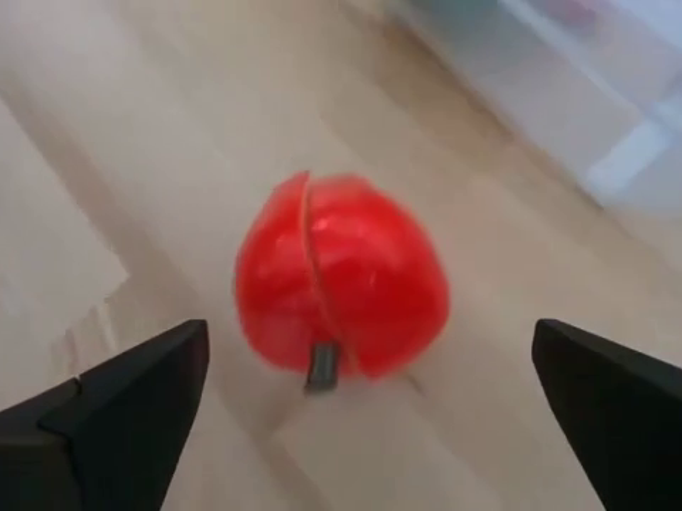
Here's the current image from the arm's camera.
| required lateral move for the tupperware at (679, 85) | right |
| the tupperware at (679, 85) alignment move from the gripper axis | 11.2 cm to the right and 5.7 cm up |
